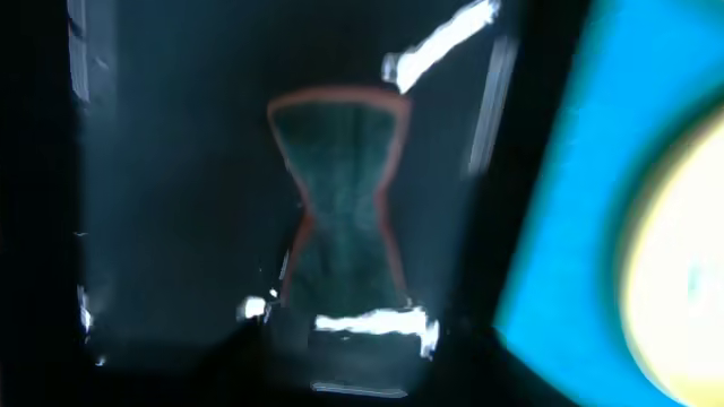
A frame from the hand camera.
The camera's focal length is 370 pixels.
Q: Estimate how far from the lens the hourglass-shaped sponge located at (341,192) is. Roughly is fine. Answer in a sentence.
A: From the lens, the hourglass-shaped sponge located at (341,192) is about 6 in away.
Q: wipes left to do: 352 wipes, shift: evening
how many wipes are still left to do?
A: there are 352 wipes left to do.
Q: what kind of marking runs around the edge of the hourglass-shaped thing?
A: a reddish-brown border
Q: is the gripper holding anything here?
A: i can't see any gripper fingers clearly, and nothing looks like it's being held.
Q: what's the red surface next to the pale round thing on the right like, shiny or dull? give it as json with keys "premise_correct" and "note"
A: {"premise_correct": false, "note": "the surface next to the pale round thing is bright blue, not red"}
